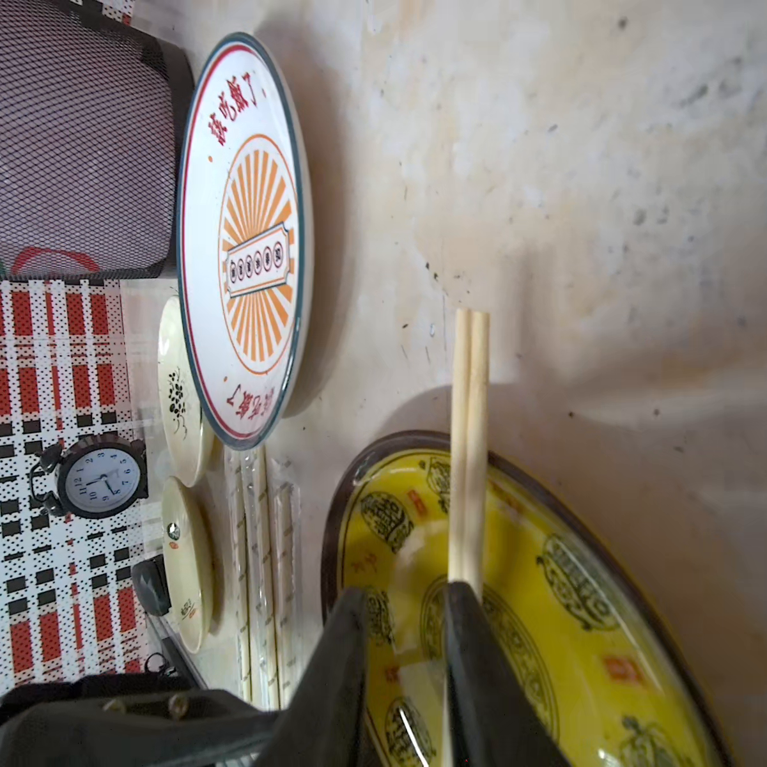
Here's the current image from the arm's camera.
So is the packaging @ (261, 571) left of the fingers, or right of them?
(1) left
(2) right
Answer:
1
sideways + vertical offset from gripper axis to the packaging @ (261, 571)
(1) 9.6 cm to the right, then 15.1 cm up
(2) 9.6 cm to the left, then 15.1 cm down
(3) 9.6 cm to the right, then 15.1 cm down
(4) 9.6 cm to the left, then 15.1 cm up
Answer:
2
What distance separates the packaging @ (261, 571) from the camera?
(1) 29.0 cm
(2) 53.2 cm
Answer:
1
